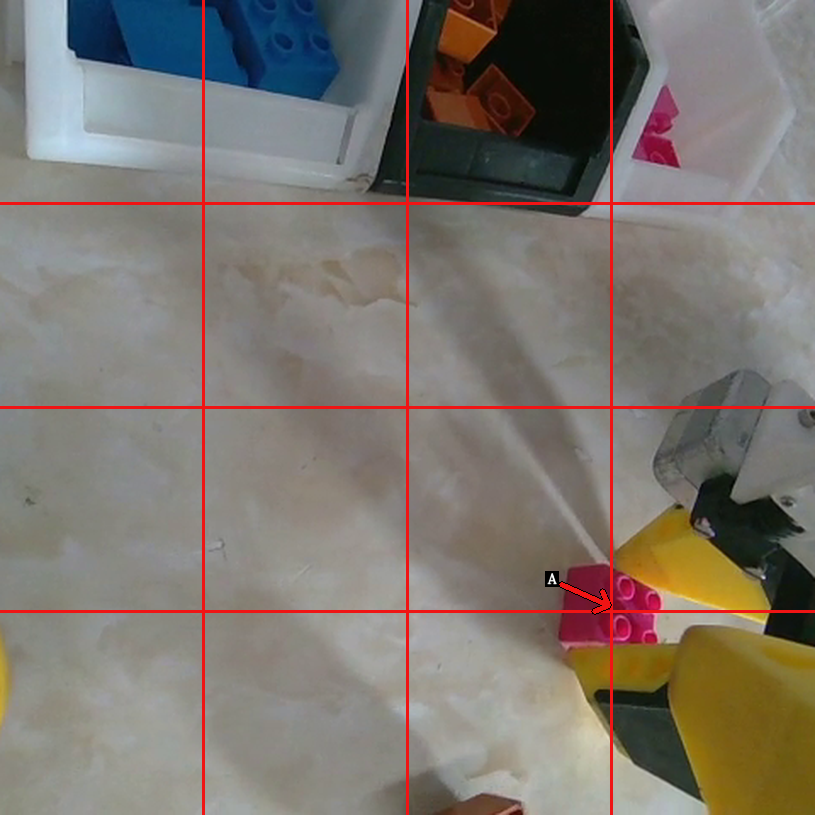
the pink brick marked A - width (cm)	3.9
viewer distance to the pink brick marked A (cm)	26.0
